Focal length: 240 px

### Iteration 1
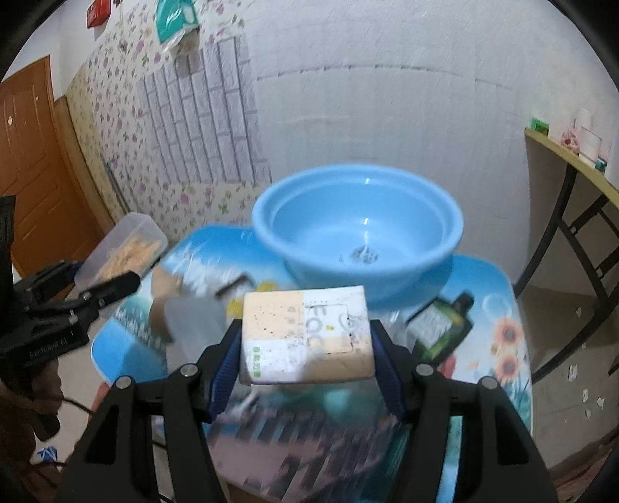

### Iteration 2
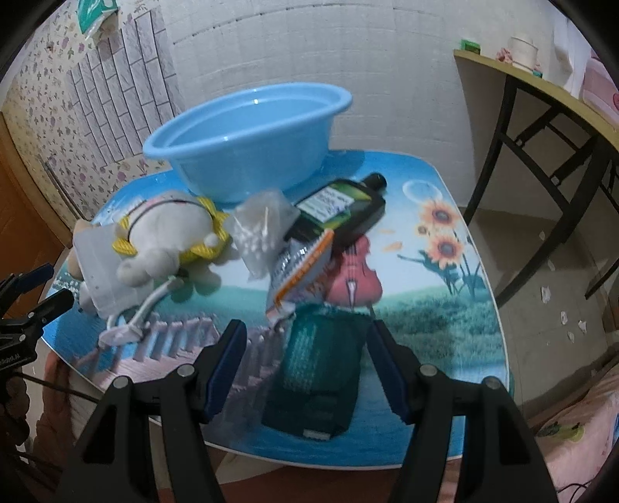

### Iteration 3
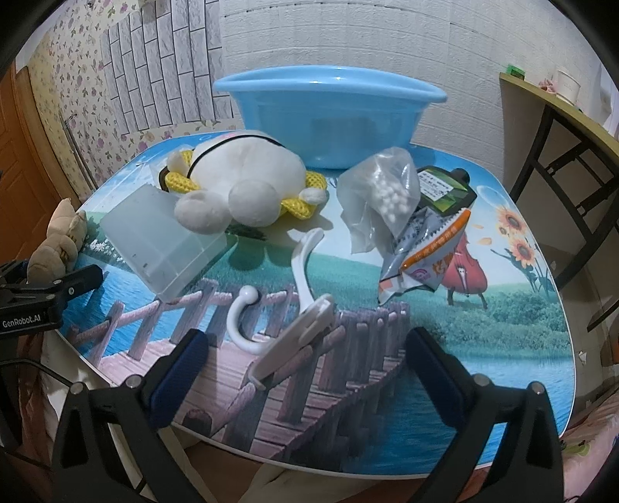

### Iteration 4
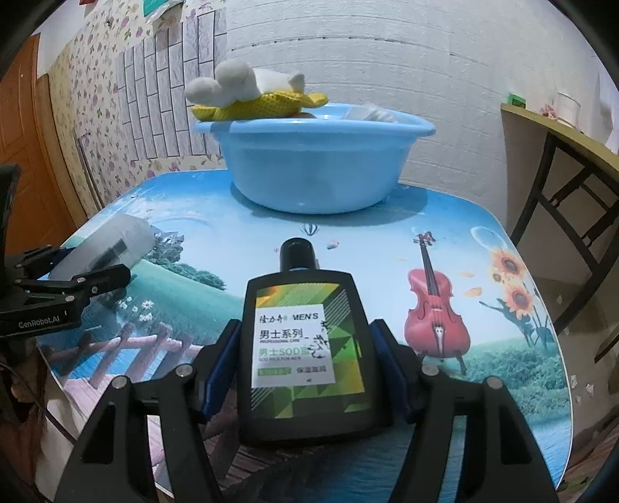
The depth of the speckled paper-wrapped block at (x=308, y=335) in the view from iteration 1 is 0.101 m.
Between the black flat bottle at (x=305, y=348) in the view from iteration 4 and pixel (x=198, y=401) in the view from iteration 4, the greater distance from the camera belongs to the black flat bottle at (x=305, y=348) in the view from iteration 4.
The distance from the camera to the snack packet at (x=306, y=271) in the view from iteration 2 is 0.145 m.
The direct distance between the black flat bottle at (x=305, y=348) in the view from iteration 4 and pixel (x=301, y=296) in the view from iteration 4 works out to 0.028 m.
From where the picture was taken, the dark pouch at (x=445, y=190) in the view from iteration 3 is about 0.165 m away.
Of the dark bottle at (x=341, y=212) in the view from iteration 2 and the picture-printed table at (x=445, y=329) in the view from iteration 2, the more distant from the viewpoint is the dark bottle.
